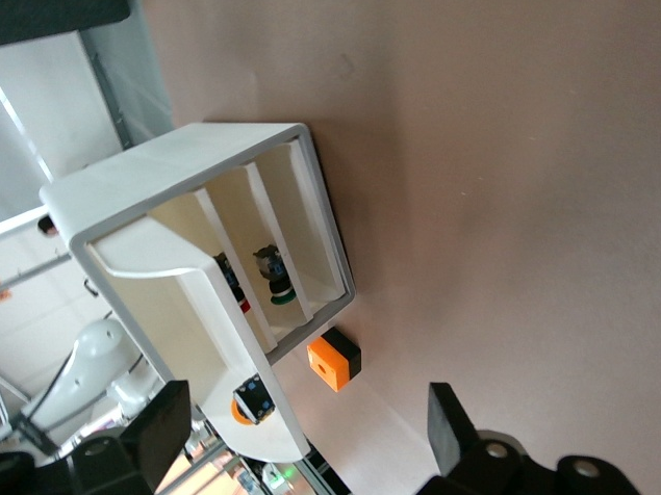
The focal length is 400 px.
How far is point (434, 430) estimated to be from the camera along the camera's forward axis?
0.140 metres

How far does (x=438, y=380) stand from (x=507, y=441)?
50.1 cm

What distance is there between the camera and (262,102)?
21.97 inches

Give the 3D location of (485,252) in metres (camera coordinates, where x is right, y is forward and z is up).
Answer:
(0.150, 0.388, -0.005)

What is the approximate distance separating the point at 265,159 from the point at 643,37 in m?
0.388

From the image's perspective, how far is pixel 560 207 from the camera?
30.9 centimetres

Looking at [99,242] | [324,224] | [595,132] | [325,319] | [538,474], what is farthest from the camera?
[325,319]

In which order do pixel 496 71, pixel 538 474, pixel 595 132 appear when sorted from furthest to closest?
1. pixel 496 71
2. pixel 595 132
3. pixel 538 474

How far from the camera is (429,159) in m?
0.386

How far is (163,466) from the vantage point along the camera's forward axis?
127 mm

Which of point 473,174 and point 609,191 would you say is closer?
point 609,191

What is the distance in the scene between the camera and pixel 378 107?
40.3 centimetres

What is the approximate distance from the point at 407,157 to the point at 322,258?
0.241 metres

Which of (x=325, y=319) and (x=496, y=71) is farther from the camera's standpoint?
(x=325, y=319)

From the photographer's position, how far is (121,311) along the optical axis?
41.0 cm

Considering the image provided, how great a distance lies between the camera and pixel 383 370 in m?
0.689

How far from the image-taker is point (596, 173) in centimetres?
27.7

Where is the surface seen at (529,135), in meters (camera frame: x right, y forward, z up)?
(0.149, 0.301, 0.084)

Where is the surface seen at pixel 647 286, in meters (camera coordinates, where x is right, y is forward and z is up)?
(0.230, 0.287, -0.028)

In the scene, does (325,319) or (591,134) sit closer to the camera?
(591,134)

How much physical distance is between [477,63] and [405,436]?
0.671 m

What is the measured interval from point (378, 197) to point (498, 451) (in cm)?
38.5

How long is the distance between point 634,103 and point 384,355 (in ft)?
1.642
